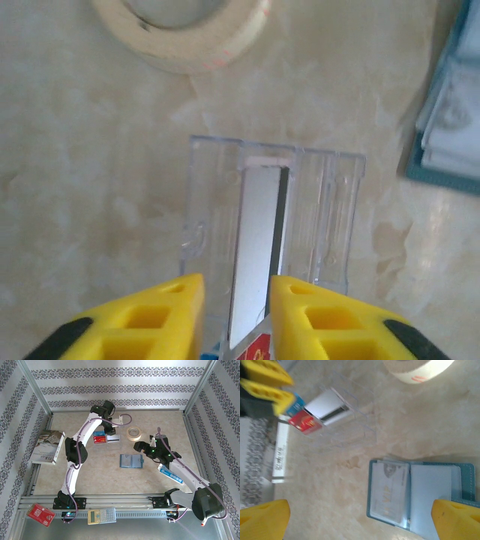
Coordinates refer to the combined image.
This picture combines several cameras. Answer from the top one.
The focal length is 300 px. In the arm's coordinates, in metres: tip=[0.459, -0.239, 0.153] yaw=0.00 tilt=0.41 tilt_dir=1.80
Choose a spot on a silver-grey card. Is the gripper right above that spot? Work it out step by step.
Silver-grey card: at (258, 240)
Going straight down, the gripper lands at: (246, 253)
Offset right in the picture: about 0.005 m
Offset up in the picture: about 0.002 m
Picture right, in the arm's axes = (cos(yaw), sin(yaw)) = (cos(0.00), sin(0.00)) = (1.000, 0.000)
Picture up, in the arm's axes = (-sin(yaw), cos(yaw)) = (0.000, 1.000)
Move = offset right * picture right + offset up * picture up = 0.005 * (1.000, 0.000) + 0.002 * (0.000, 1.000) = (0.005, 0.002) m
Goal = tip + move = (0.459, -0.239) + (0.005, 0.002) = (0.464, -0.237) m
Distance to move = sqrt(0.005^2 + 0.002^2) = 0.005 m
Lined up (within 0.02 m)? 0.005 < 0.02, so yes
